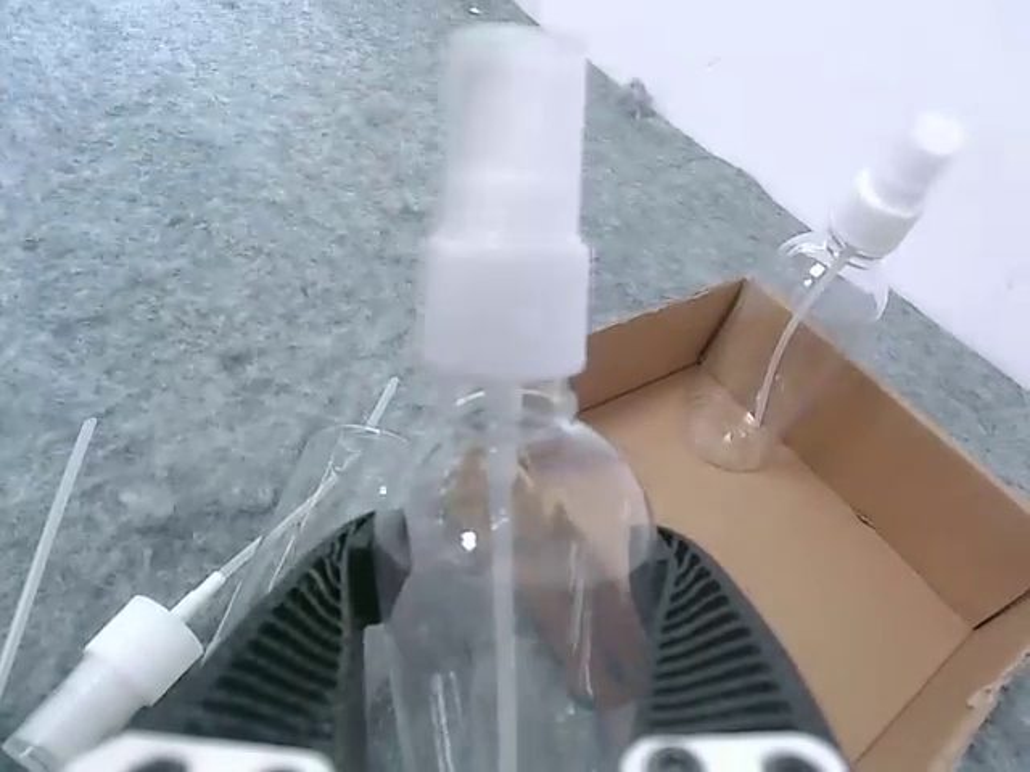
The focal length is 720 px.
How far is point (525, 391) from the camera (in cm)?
10.4
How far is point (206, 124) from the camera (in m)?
0.349
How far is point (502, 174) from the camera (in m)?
0.095
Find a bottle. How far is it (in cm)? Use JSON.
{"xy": [877, 216], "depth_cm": 22.0}
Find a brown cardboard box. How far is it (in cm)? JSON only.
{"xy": [874, 546], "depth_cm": 27.9}
